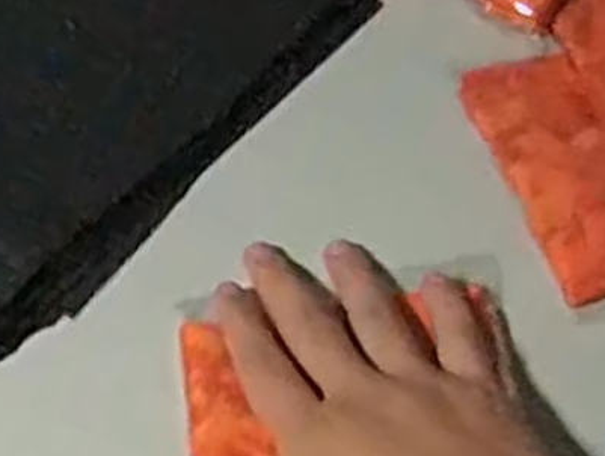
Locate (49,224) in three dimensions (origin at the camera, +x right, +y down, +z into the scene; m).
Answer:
(-0.098, -0.001, 0.481)

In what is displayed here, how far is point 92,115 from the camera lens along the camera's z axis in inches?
19.98

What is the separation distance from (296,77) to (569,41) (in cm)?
12.4

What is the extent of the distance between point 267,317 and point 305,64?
0.144m

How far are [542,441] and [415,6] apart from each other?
25.2 centimetres

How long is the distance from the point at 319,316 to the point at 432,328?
0.139ft

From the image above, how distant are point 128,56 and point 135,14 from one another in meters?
0.023

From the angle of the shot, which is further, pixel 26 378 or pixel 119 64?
pixel 119 64

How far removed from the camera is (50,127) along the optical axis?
1.657ft

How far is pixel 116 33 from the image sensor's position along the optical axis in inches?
20.94

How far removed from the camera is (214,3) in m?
0.542

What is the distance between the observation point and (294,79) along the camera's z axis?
1.786 ft

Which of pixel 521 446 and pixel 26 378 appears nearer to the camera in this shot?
pixel 521 446

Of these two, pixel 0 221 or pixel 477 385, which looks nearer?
pixel 477 385

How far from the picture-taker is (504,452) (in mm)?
372

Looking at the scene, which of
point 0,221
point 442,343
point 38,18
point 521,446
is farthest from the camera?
point 38,18

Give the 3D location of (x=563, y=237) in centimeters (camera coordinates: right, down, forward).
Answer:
(10.3, 0.4, 47.1)

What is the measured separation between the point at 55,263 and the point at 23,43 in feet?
0.361

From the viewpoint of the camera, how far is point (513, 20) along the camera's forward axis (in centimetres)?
55.7

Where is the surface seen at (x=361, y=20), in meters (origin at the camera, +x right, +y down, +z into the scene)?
(0.028, -0.096, 0.571)

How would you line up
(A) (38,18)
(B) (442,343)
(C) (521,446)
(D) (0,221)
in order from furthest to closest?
(A) (38,18)
(D) (0,221)
(B) (442,343)
(C) (521,446)

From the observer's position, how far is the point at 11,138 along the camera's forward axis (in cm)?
50.4

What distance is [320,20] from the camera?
21.48 inches
